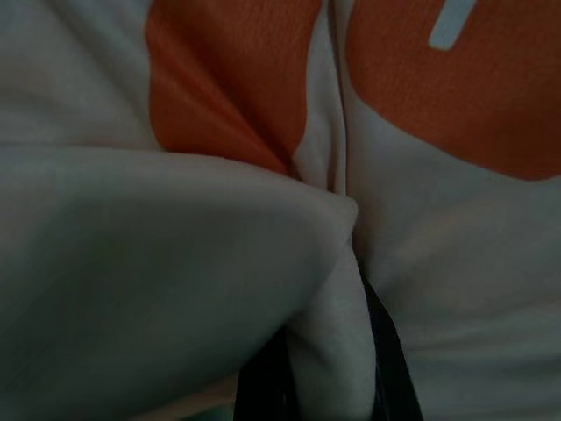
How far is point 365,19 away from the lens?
0.201 ft

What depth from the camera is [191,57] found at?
0.06m

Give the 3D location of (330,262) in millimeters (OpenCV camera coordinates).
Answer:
(8, 9, 63)

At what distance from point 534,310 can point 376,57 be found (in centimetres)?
6.6

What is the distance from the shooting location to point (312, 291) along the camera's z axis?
6.2cm

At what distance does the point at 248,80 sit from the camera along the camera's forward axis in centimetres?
6.5

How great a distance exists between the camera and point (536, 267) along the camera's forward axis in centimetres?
7.7

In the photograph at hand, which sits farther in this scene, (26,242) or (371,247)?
(371,247)

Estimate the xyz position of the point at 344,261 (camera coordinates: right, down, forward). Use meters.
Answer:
(0.011, 0.010, 0.067)

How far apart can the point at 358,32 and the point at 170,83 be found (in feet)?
0.11

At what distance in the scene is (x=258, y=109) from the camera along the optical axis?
0.07 metres

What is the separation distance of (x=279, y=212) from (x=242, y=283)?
0.045 ft

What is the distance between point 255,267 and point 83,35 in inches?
1.99

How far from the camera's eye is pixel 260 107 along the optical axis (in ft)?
0.22

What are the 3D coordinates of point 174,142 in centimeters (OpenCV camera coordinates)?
(-2.1, -1.3, 7.0)

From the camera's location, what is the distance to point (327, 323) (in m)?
0.06

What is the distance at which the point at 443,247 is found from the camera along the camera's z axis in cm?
7.7
